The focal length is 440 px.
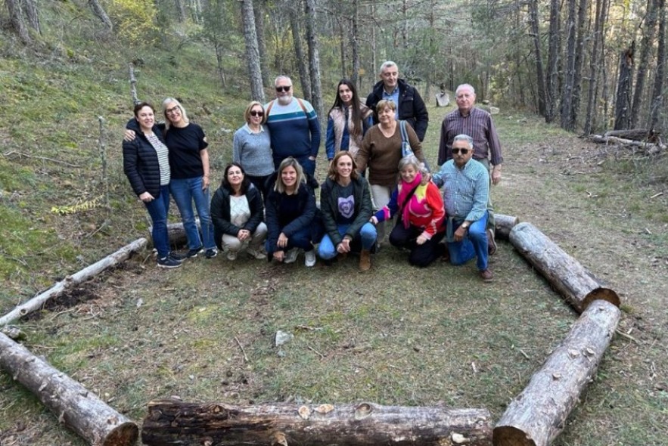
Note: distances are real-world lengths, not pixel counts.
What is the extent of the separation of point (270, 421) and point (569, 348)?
2.31 metres

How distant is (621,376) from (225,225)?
4344mm

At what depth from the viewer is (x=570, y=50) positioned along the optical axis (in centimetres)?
1450

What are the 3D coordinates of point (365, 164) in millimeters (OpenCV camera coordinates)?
(389, -735, 5461)

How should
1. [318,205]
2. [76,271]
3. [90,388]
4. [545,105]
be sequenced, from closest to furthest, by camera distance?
[90,388] < [76,271] < [318,205] < [545,105]

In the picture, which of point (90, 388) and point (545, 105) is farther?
point (545, 105)

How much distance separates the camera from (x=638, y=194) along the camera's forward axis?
734 cm

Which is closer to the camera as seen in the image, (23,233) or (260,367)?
(260,367)

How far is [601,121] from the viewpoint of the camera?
73.9 ft

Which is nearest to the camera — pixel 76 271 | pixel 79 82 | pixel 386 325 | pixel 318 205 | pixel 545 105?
pixel 386 325

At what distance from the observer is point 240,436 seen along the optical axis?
278 cm

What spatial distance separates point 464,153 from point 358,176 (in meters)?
1.24

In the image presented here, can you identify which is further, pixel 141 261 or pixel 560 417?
pixel 141 261

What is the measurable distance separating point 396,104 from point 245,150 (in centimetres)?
204

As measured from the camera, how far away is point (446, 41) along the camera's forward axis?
2958 cm

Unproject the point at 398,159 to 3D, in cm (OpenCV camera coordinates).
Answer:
(79, -78, 538)

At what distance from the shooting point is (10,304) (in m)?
4.51

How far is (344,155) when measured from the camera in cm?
504

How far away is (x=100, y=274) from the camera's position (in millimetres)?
5336

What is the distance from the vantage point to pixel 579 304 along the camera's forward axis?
4.09 metres

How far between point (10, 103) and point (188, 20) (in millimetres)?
21493

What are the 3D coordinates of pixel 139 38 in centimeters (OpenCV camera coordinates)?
(-727, -689, 1628)

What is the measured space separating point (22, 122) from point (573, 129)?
658 inches
